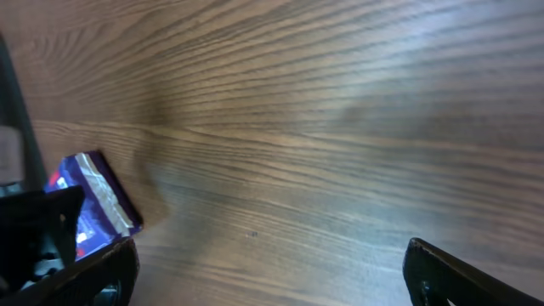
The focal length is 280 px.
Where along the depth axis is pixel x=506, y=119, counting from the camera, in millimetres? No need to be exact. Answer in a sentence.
Relative to the camera, pixel x=506, y=119 sits at a depth of 164 millimetres.

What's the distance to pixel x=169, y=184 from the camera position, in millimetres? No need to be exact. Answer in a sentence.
Pixel x=169, y=184 appears at a camera distance of 339 millimetres.

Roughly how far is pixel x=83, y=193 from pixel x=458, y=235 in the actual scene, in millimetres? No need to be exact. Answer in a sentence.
Going straight from pixel x=83, y=193 to pixel x=458, y=235 covers 339 millimetres.

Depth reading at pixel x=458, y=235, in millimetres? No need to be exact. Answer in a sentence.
The estimated depth of pixel x=458, y=235 from the camera is 194 millimetres.

